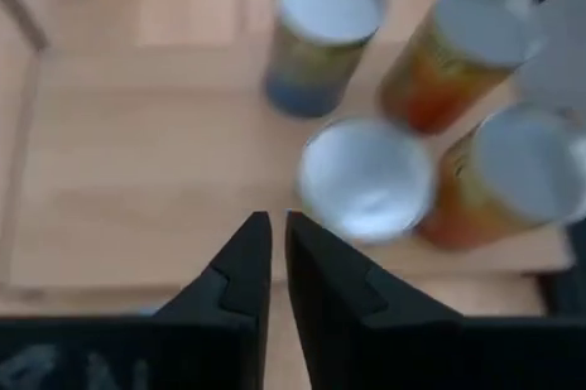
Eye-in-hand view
Prompt: Lateral offset direction of the carrot can at (523, 169) relative to the TCP: left or right?
Response: Right

Prompt: Suppose you drive the end effector forward by 5 cm. Would you still come up short of the carrot can at (523, 169)? Yes or no?
Response: Yes

